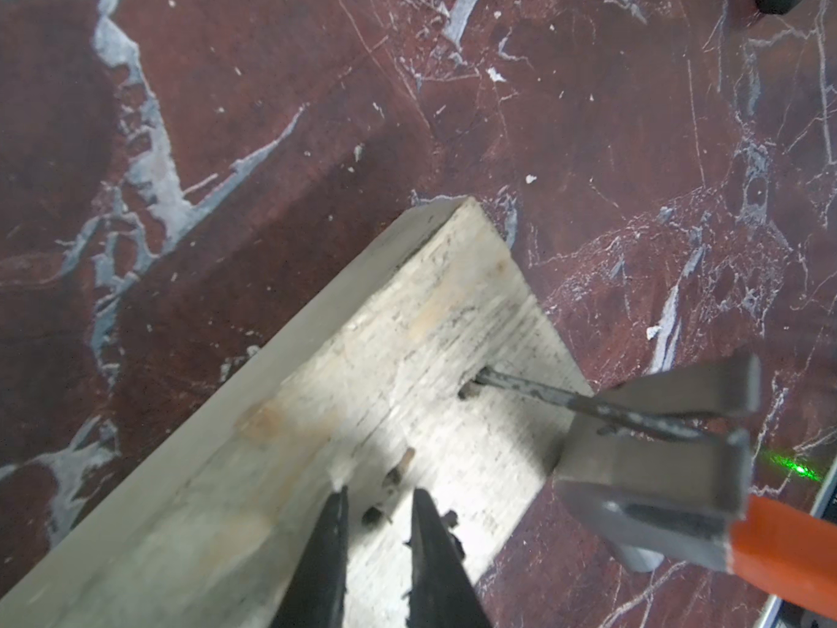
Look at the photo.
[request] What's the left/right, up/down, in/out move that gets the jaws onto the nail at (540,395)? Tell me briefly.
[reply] The fingertips need to go 4 cm right, 1 cm up and 2 cm forward.
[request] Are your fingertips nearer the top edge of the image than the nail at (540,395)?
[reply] No.
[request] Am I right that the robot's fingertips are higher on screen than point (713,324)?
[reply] No.
